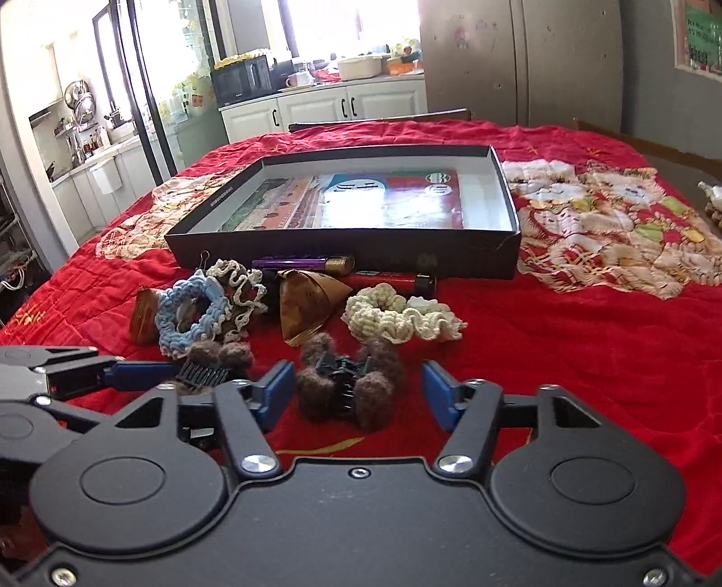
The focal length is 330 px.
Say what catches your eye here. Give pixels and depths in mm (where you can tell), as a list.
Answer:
- pale yellow scrunchie (397,318): 176 mm
- purple tube (293,263)
- red tube (397,281): 228 mm
- black shallow box (342,251): 250 mm
- red quilted cloth (563,352): 171 mm

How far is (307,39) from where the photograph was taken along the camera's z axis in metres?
1.885

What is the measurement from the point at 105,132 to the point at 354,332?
157.22 inches

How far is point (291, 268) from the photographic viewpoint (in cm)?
24.3

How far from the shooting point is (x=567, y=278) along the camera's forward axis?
21.6 cm

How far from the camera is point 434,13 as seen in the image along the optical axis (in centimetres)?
100.6

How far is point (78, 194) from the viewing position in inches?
101.35

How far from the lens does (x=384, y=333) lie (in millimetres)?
174

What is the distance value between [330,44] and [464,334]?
2386 millimetres

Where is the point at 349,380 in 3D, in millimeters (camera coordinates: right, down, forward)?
(-4, 48, 162)

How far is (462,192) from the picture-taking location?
336 millimetres

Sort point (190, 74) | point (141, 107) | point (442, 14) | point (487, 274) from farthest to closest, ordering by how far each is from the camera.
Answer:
point (190, 74) → point (141, 107) → point (442, 14) → point (487, 274)

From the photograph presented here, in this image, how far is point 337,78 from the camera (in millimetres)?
1738

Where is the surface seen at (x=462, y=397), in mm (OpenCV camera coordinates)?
(31, 33, 91)

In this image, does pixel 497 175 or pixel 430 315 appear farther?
pixel 497 175

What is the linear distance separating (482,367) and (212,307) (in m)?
0.178

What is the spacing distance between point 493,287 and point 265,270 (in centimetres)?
16.2

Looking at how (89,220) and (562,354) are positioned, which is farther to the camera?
(89,220)
